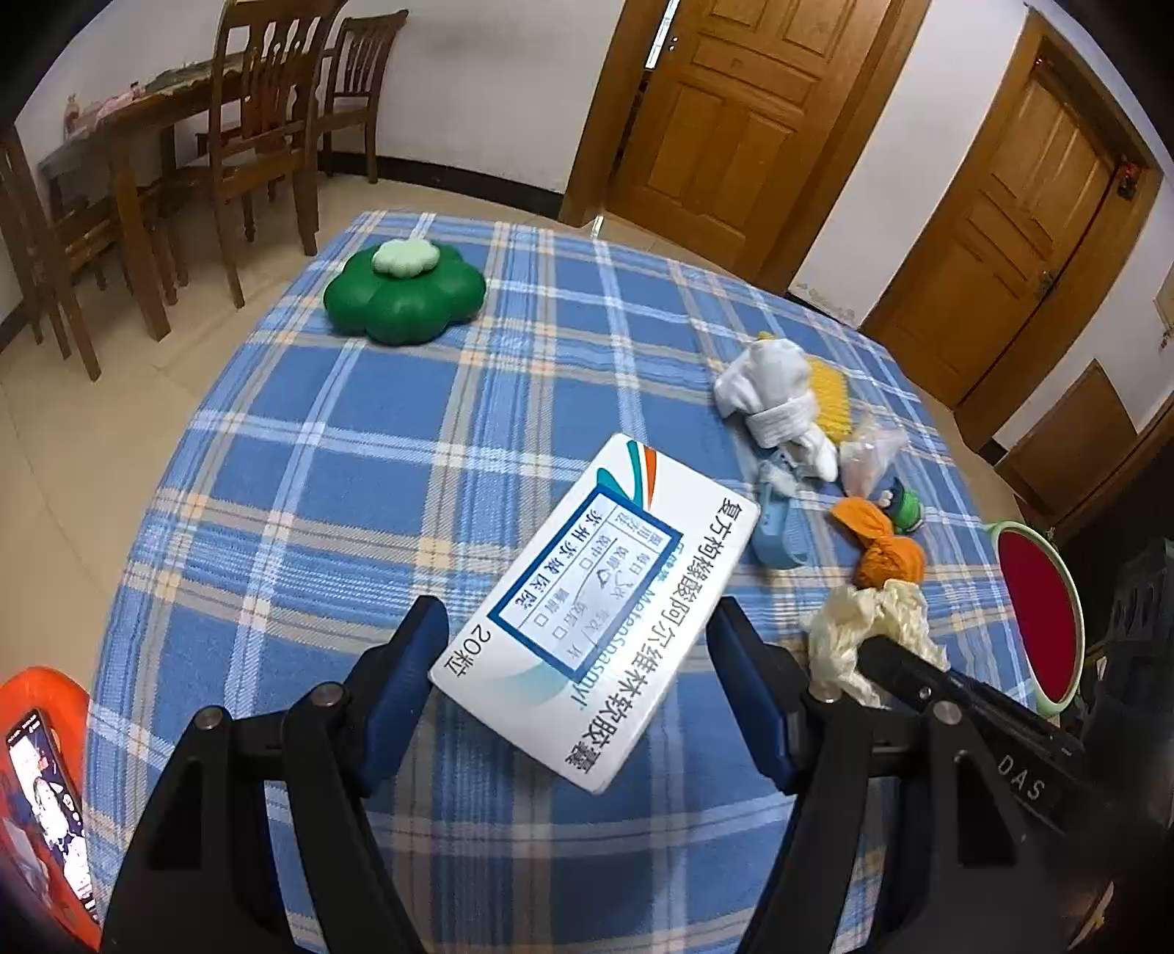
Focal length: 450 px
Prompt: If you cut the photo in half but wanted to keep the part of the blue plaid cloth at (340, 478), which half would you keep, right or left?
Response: left

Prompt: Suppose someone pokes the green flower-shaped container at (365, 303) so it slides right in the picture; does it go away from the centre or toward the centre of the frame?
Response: toward the centre

